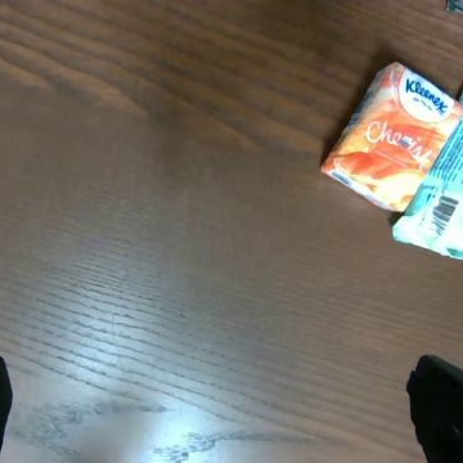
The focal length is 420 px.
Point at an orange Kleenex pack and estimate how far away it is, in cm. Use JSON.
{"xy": [407, 116], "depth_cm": 24.0}
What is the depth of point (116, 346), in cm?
27.2
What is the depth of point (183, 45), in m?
0.26
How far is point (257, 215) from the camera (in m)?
0.27
